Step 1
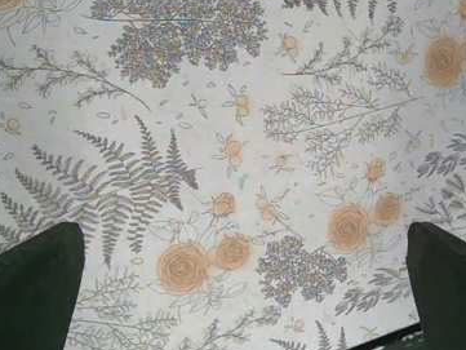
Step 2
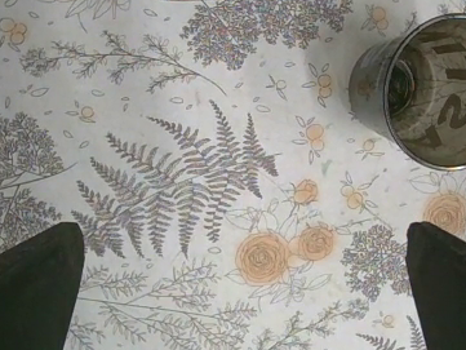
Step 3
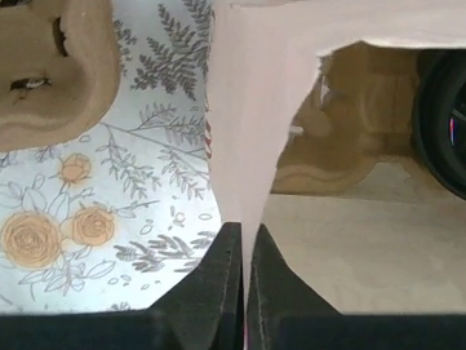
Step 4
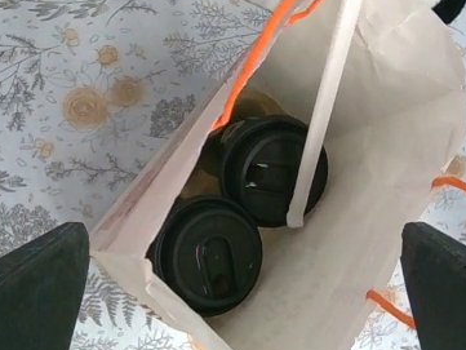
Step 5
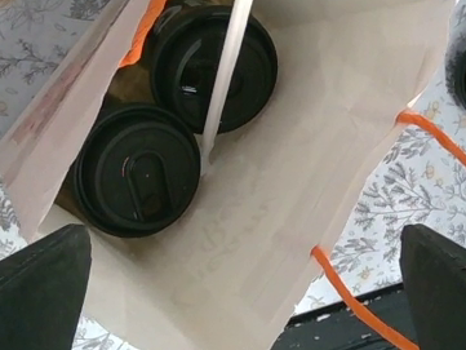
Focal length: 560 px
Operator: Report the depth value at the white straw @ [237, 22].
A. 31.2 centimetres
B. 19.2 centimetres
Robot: A. 31.2 centimetres
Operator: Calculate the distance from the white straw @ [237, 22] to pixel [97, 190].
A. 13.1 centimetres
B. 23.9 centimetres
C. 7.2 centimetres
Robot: A. 13.1 centimetres
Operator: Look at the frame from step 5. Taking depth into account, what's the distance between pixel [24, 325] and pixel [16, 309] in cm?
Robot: 0.6 centimetres
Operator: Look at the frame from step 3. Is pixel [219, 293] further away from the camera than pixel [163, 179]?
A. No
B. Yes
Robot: A. No
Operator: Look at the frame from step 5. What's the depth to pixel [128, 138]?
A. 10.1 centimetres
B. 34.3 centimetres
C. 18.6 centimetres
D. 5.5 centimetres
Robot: B. 34.3 centimetres
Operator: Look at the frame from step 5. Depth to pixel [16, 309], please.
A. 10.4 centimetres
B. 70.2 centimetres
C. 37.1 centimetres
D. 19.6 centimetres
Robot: A. 10.4 centimetres
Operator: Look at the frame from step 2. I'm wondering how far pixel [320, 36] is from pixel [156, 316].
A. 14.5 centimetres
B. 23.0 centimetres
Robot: B. 23.0 centimetres
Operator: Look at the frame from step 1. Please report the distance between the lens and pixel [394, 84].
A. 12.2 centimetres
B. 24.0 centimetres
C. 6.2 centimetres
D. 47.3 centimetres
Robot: D. 47.3 centimetres
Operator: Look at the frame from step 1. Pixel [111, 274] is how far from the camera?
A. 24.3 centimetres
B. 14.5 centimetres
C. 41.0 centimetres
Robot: C. 41.0 centimetres
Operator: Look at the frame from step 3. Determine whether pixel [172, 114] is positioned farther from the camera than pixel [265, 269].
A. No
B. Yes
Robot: B. Yes
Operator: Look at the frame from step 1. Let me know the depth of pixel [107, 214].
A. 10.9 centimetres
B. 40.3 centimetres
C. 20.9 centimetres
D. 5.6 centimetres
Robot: B. 40.3 centimetres
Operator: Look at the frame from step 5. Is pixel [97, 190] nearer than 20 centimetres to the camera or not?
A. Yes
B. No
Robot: B. No
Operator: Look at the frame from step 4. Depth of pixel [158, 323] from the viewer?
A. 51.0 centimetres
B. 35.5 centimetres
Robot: A. 51.0 centimetres
